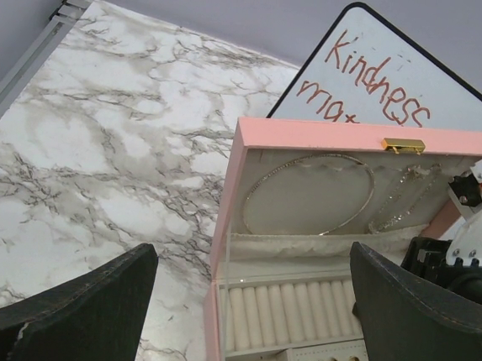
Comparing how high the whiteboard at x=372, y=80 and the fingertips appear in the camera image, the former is higher.
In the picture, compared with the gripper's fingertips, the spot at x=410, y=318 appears lower.
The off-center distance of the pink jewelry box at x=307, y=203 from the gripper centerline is 4.0 cm to the right.
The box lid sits 15.6 cm from the gripper's fingertips.
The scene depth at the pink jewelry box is 31.0 cm.
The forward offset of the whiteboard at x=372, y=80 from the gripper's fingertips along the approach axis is 32.0 cm.
